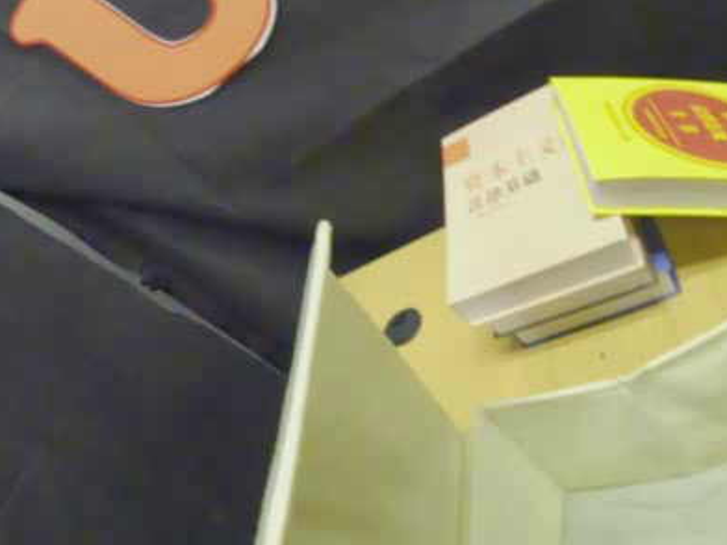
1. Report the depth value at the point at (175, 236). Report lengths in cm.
The distance between the lens and the point at (175, 236) is 99.7 cm.
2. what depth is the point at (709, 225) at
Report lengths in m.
The point at (709, 225) appears at a camera distance of 0.539 m.
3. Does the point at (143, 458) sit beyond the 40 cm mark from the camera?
yes
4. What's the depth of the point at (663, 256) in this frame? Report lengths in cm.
The estimated depth of the point at (663, 256) from the camera is 50.7 cm.
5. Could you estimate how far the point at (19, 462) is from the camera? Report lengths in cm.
The point at (19, 462) sits 77.5 cm from the camera.
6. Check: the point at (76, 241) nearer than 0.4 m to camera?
no
